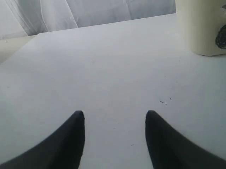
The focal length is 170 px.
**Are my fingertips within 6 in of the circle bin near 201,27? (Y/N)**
N

